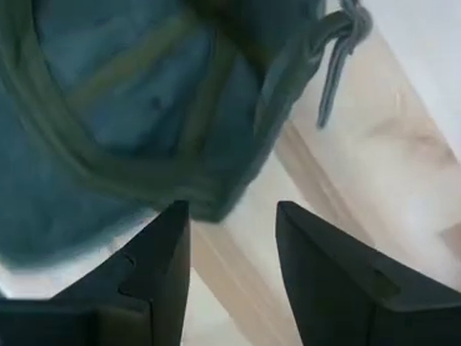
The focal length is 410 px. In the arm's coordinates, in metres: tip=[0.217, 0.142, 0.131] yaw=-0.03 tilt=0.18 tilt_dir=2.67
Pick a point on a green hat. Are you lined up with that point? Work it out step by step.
Green hat: at (103, 56)
Going straight down, the gripper lands at: (251, 111)
Error right in the image ≈ -0.087 m
Error up in the image ≈ 0.030 m
Image right, in the arm's axes = (cos(yaw), sin(yaw)) = (cos(-0.03), sin(-0.03)) = (1.000, -0.030)
Image up, in the arm's axes = (-sin(yaw), cos(yaw)) = (0.030, 1.000)
Move = error right × image right + error up × image up = -0.087 × (1.000, -0.030) + 0.030 × (0.030, 1.000) = (-0.086, 0.033) m
New position = tip + move = (0.217, 0.142) + (-0.086, 0.033) = (0.131, 0.175) m
Length of the move = √((-0.086)² + 0.033²) = 0.092 m
Lined up (within 0.02 m)? 0.092 ≥ 0.02, so no
